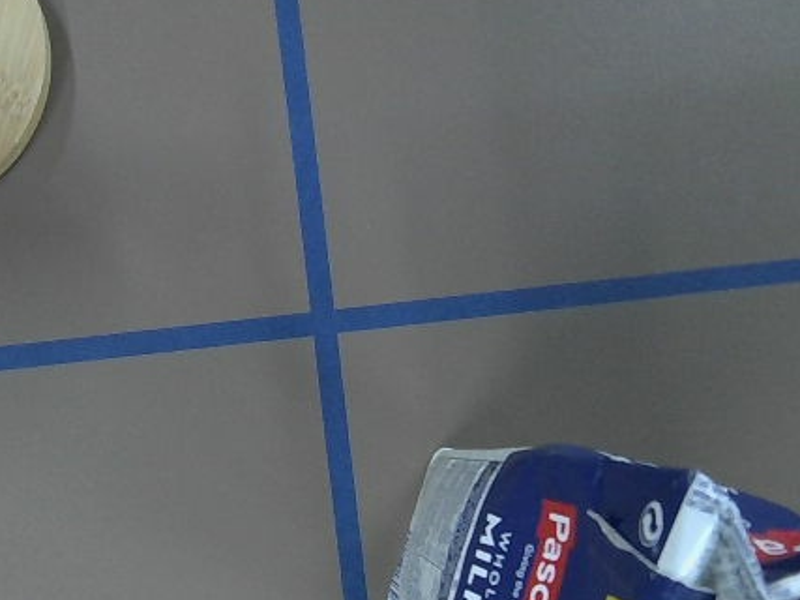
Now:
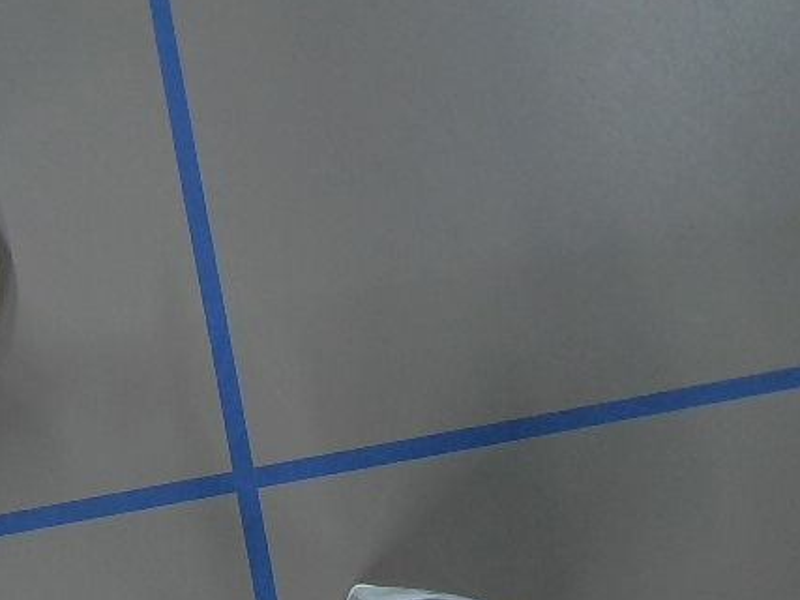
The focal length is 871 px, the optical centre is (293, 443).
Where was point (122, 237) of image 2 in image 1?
[200, 30]
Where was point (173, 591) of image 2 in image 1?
[236, 441]
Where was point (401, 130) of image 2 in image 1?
out of view
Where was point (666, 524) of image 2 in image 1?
[790, 406]
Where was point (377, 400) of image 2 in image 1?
[480, 242]
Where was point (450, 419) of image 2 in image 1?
[561, 270]
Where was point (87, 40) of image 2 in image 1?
out of view
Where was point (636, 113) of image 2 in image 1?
out of view
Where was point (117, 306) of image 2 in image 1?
[189, 111]
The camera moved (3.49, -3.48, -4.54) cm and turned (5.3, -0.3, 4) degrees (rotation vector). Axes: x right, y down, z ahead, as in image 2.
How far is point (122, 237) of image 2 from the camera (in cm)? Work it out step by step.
Match in image 1: (200, 30)
Lens distortion: small
Without the rotation = (200, 30) rotated by (-5.3, 0.3, -4) degrees = (183, 132)
Shift in y = 132 − 237 = -105 px
Pixels from centre = 132 − 443 = -311 px
Depth = (focal length × move down − pixels from centre × move ahead) / shift = (871 × (-3.48) − (-311) × (-4.54)) / (-105) = (-3031.08 − 1411.94) / (-105) = -4443.02 / (-105) = 42.3 cm
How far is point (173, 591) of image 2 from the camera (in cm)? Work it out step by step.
Match in image 1: (236, 441)
Lens distortion: small
Without the rotation = (236, 441) rotated by (-5.3, 0.3, -4) degrees = (243, 526)
Shift in x = 243 − 173 = 70 px
Pixels from centre = 243 − 293 = -50 px
Depth = (focal length × move right − pixels from centre × move ahead) / shift = (871 × 3.49 − (-50) × (-4.54)) / 70 = (3039.79 − 227) / 70 = 2812.79 / 70 = 40.2 cm
